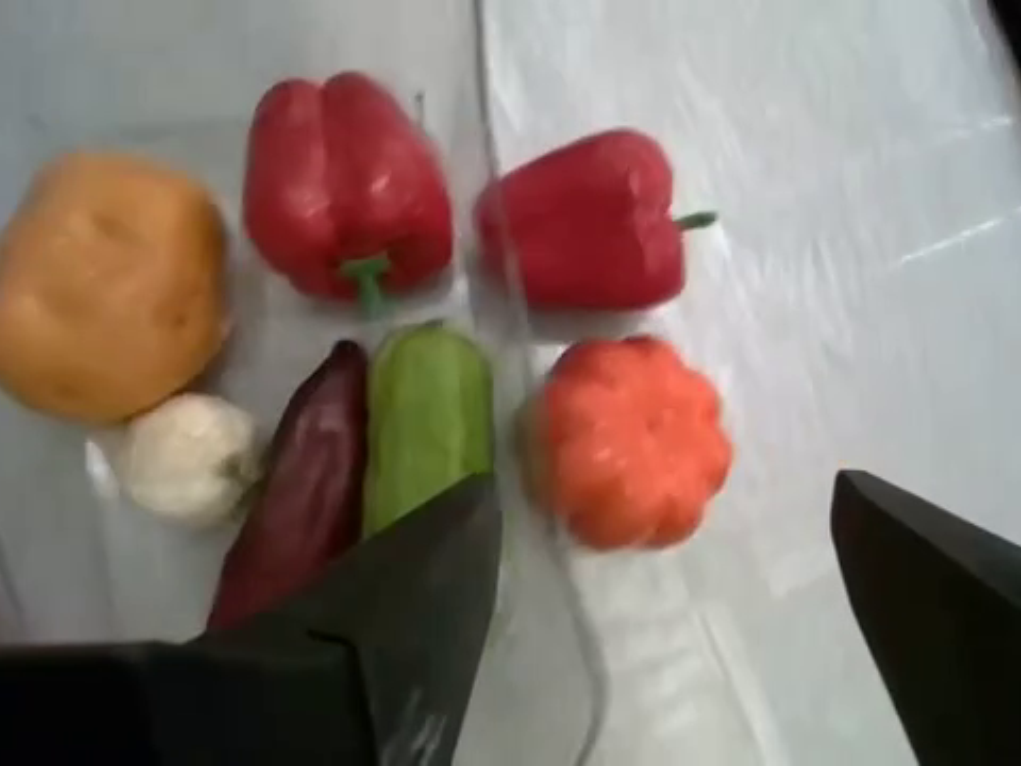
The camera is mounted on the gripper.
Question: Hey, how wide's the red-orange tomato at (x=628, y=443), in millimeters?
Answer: 71

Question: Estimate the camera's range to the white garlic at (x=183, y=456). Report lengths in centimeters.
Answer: 22.5

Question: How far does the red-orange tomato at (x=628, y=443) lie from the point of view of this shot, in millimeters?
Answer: 232

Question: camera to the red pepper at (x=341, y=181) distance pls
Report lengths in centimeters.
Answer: 22.3

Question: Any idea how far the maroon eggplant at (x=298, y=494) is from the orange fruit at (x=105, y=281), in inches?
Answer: 3.4

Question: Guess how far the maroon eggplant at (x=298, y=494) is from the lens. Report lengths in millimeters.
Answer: 234

